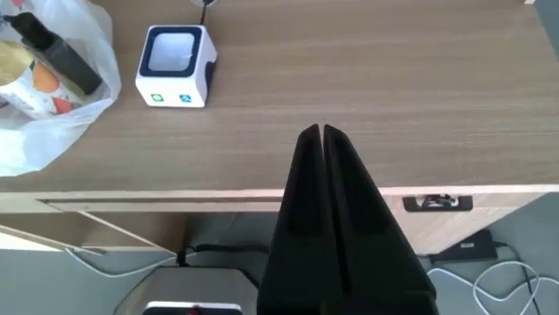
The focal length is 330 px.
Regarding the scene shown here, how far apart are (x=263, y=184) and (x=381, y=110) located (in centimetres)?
20.9

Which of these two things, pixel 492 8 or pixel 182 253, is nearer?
pixel 492 8

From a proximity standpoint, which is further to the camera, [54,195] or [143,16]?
[143,16]

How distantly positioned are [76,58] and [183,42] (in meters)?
0.170

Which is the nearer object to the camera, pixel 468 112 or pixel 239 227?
pixel 468 112

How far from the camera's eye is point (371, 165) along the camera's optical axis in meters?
0.454

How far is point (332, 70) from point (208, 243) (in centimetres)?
80.1

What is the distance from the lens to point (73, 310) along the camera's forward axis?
3.661 feet

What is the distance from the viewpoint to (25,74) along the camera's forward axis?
1.445 ft

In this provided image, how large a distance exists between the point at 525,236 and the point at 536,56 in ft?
2.616

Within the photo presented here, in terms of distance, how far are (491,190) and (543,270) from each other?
33.16 inches

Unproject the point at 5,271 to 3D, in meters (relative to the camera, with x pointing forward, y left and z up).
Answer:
(1.199, 0.961, -0.401)

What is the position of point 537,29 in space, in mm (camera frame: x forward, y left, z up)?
(528, -429, 212)

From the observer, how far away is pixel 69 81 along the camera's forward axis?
0.517 m

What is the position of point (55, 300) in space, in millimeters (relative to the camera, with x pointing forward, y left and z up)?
(1137, 750, -478)

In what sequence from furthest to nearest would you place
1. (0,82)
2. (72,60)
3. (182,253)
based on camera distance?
(182,253) → (72,60) → (0,82)

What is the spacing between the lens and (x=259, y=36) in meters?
0.575

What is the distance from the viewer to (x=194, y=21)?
601 mm

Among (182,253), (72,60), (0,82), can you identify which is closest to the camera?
(0,82)

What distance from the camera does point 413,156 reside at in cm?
45.4

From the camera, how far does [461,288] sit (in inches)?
39.80

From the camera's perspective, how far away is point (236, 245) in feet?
3.651

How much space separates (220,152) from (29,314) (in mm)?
1114
